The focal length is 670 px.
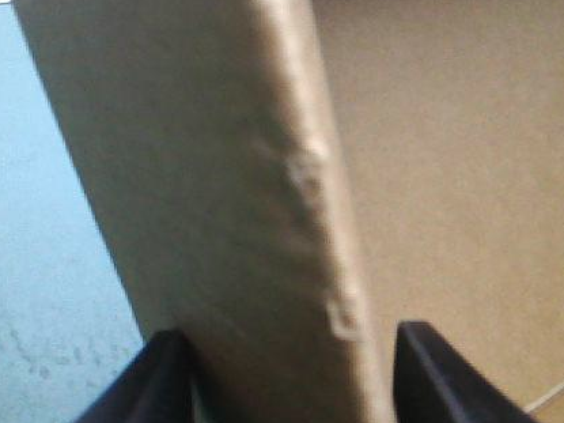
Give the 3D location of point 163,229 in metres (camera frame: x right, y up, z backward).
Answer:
(-0.020, -0.003, -0.111)

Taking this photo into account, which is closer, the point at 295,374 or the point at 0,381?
the point at 295,374

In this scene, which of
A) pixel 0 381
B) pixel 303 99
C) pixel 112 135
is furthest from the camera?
pixel 0 381

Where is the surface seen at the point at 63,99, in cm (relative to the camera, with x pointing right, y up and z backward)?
(-4.1, 2.1, -12.7)

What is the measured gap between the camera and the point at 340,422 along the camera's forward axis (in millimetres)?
89

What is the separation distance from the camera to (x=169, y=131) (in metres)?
0.095

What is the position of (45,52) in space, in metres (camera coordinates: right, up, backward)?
(-0.043, 0.029, -0.124)

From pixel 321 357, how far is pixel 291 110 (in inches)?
1.27

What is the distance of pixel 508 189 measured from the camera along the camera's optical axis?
0.714 feet

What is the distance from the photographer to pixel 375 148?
0.602 ft

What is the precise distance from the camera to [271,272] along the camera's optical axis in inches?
3.44

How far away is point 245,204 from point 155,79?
0.022 metres

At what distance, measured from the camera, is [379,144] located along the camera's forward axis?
7.24 inches

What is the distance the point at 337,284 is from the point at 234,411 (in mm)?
48

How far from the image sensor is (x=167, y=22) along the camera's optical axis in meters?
0.083

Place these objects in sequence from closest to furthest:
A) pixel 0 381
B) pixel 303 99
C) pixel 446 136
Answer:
pixel 303 99 < pixel 446 136 < pixel 0 381

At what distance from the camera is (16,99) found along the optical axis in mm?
464

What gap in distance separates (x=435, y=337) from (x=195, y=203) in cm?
4.5

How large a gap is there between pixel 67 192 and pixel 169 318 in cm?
33.8

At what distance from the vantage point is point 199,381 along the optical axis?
0.416ft

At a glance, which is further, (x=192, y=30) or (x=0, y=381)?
(x=0, y=381)

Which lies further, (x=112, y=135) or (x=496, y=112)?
(x=496, y=112)

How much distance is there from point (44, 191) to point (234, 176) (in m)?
0.382
